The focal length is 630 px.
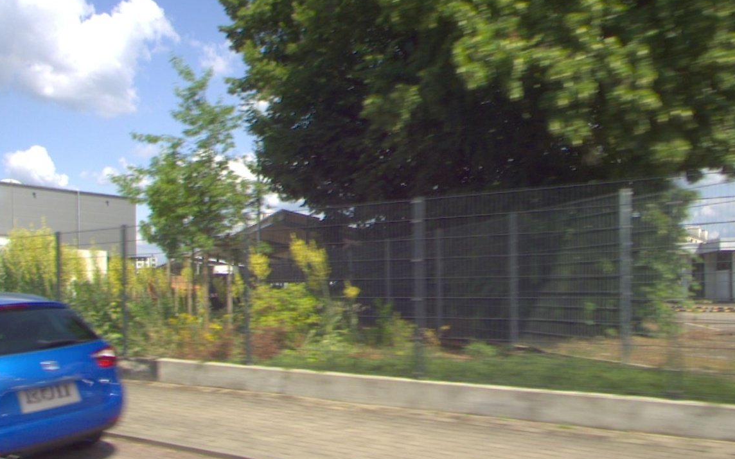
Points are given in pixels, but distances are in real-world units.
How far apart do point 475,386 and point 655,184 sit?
18.0ft

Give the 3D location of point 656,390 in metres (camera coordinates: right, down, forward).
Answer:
(2.67, 1.42, 5.63)

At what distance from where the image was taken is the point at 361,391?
6.90 meters

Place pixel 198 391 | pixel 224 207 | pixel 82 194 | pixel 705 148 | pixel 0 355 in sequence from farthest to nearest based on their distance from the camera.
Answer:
1. pixel 82 194
2. pixel 224 207
3. pixel 705 148
4. pixel 198 391
5. pixel 0 355

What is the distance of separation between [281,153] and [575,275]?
893 cm

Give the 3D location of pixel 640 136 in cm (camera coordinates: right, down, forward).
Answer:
(389, -126, 898)

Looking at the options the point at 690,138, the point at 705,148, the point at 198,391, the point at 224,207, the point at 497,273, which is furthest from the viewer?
the point at 224,207

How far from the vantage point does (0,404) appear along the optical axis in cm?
454

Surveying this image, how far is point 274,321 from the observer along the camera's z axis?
10824mm

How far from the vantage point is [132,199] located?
1212 cm

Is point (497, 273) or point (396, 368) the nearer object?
point (396, 368)

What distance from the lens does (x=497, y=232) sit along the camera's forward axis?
12703 millimetres

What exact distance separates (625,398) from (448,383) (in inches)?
68.1

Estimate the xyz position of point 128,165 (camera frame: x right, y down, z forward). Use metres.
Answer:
(-4.79, -1.21, 12.97)

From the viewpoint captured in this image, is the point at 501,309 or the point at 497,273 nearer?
the point at 501,309

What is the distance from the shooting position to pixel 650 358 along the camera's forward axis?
8.52 m

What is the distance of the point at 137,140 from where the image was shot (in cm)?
1331

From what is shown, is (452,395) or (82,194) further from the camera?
(82,194)

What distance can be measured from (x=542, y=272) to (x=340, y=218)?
11.2m

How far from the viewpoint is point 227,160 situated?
1331 cm

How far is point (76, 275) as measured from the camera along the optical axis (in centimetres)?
1235

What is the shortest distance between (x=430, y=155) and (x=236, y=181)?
4.47 meters

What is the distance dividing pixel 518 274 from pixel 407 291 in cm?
531
